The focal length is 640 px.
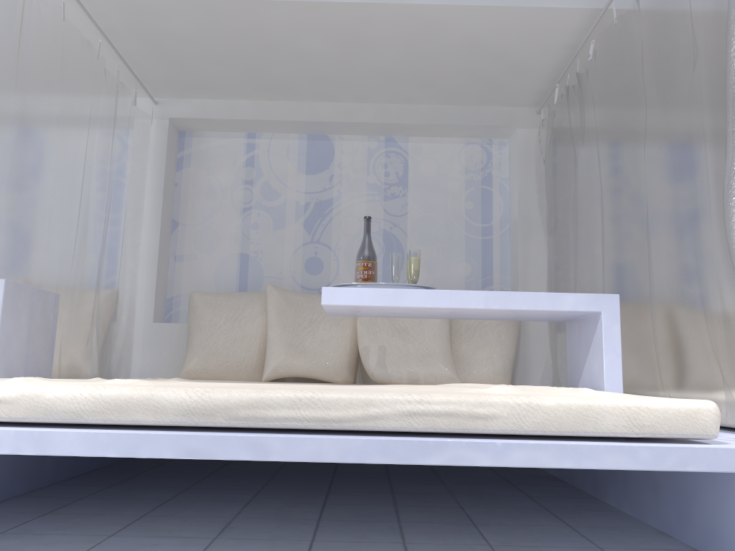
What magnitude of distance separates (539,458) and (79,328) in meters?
2.13

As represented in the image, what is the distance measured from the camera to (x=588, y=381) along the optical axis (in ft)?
7.81

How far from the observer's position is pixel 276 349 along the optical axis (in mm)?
3217

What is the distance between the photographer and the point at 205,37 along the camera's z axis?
3.01 meters

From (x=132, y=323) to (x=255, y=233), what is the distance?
0.86m

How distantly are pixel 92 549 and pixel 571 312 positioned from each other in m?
1.68

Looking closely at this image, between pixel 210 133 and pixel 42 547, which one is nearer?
pixel 42 547

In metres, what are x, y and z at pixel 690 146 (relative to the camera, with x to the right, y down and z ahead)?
(0.98, -0.39, 1.93)

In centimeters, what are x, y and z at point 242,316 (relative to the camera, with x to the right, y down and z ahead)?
(-65, 22, 335)

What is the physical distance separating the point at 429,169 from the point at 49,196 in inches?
84.1

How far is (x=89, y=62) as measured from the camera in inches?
110

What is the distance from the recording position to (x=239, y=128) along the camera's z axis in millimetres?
3803

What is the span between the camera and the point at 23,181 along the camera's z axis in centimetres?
229

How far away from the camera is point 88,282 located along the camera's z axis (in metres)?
2.82

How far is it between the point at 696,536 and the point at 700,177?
993 mm

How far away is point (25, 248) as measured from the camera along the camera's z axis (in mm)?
2327

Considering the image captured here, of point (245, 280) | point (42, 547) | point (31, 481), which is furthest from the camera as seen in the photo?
point (245, 280)

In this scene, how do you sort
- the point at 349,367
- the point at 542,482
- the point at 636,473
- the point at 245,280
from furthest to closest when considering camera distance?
the point at 245,280 → the point at 349,367 → the point at 542,482 → the point at 636,473

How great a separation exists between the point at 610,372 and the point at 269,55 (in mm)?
2168

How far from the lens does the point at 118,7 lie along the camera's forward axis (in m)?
2.77

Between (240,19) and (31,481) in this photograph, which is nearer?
(31,481)

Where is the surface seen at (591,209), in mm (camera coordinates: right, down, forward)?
(986, -289, 2797)

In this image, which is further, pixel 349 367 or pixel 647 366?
pixel 349 367
